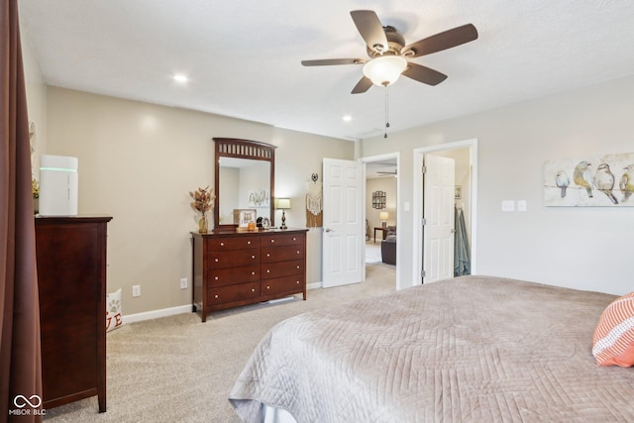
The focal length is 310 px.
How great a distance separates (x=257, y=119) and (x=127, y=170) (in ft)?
5.34

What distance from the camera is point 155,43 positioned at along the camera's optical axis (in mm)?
2127

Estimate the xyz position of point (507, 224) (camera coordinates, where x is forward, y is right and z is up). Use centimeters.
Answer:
(338, 211, -14)

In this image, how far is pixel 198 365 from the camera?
7.93 feet

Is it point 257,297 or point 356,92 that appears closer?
point 356,92

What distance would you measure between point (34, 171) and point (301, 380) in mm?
2634

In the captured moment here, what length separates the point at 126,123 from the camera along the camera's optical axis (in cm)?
326

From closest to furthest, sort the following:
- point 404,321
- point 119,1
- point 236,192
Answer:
1. point 404,321
2. point 119,1
3. point 236,192

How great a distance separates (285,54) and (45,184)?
69.8 inches

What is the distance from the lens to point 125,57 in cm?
235

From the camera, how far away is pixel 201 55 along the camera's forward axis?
90.4 inches

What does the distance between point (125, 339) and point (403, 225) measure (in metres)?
3.61

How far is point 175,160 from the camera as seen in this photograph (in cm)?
354

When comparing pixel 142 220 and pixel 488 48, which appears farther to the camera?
pixel 142 220

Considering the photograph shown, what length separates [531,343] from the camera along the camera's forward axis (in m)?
1.21

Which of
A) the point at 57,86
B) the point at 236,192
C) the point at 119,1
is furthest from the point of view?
the point at 236,192

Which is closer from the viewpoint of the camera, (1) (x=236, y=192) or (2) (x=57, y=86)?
(2) (x=57, y=86)

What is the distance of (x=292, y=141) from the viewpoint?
4.53 meters

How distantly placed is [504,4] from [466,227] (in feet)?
14.0

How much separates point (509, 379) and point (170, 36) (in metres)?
2.55

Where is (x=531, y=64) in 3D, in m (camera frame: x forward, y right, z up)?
(2.41, 1.69, 1.16)

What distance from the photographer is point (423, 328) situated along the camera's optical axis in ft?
4.47

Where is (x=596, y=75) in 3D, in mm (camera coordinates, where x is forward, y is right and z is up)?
(2617, 2397, 1163)
